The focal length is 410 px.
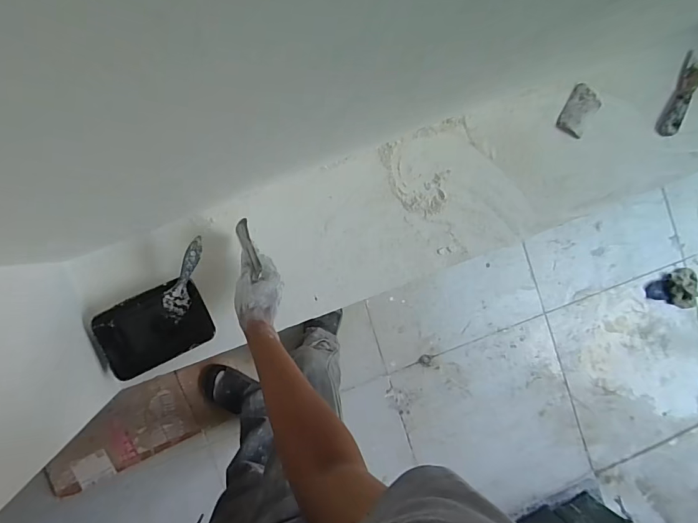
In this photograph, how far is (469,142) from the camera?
82.6 cm

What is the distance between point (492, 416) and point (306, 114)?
125.4 centimetres

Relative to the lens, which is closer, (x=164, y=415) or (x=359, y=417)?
(x=164, y=415)

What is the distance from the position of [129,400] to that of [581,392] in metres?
1.564

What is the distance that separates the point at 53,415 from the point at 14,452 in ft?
0.294

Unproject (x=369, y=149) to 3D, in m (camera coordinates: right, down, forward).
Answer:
(0.037, -0.212, 0.781)

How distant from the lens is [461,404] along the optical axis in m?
1.479

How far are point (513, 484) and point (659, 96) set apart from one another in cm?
130.6

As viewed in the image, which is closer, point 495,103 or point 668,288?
point 495,103

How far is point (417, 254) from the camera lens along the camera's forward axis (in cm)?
80.4

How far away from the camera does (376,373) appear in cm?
141.6

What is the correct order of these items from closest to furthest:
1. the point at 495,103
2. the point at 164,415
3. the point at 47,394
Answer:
the point at 47,394 → the point at 495,103 → the point at 164,415

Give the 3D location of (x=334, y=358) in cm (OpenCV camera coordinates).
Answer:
(-3.5, 21.6, 93.6)

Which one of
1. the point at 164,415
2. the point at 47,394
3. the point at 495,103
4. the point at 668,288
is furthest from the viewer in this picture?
the point at 668,288

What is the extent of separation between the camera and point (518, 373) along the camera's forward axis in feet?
4.990

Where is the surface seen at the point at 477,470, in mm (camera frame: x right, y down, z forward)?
(444, 725, 1503)

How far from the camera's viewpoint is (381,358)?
4.636ft

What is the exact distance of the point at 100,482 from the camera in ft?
3.938

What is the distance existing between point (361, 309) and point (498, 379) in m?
0.561

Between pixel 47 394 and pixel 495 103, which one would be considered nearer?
pixel 47 394

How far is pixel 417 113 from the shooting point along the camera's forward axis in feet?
2.634

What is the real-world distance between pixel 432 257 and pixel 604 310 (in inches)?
44.54

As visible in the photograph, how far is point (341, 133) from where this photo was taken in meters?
0.761
